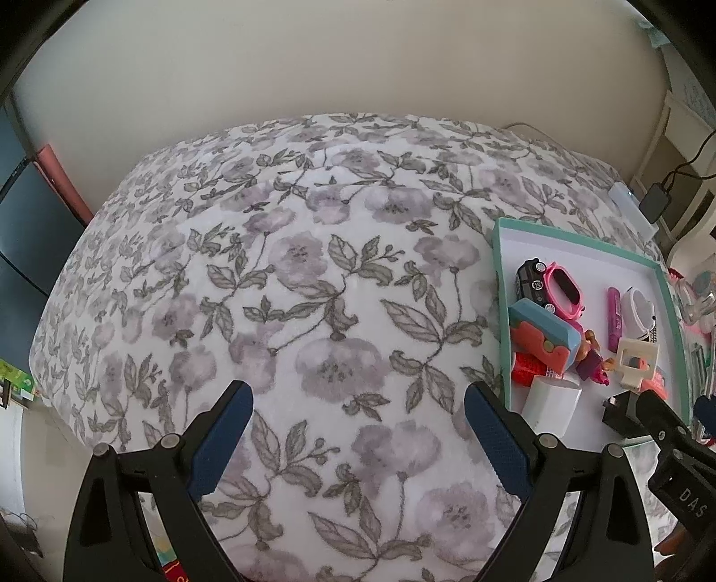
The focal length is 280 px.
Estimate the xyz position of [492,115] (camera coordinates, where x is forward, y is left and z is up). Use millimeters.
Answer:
(405, -272, 387)

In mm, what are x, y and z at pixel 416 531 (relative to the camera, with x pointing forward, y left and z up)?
(157, -46, -173)

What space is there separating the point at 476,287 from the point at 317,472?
0.221m

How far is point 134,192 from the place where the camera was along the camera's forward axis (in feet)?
1.498

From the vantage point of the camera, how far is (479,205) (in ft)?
0.965

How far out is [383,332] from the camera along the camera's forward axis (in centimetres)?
24.1

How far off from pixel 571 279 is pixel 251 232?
1.218ft

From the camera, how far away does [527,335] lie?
0.192 meters

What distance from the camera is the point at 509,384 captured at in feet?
0.585

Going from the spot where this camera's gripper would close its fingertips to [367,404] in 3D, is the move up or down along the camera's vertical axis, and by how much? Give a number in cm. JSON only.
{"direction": "down", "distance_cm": 4.4}

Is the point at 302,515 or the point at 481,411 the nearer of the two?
the point at 481,411

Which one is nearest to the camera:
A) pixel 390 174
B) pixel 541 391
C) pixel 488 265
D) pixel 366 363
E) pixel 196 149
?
pixel 541 391

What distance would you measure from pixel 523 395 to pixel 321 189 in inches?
12.71

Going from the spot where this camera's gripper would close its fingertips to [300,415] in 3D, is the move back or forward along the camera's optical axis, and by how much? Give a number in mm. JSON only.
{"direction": "forward", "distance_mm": 83}

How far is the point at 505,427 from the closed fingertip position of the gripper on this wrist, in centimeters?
7.4

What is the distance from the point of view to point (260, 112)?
48.9 cm

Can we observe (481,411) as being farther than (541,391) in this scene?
No

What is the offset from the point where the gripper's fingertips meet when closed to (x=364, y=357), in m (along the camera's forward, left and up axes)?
(0.102, -0.006, -0.008)

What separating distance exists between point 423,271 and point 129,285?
407 millimetres

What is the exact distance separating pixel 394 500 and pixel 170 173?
0.691m

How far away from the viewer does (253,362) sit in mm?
238

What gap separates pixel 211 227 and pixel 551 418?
1.424 feet

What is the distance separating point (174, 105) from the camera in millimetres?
459

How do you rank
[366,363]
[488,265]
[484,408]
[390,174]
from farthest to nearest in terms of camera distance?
[390,174], [488,265], [366,363], [484,408]

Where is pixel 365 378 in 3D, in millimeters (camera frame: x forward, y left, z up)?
(224, -7, -59)

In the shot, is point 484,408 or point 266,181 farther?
point 266,181

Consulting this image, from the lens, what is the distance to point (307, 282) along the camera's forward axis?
0.895ft
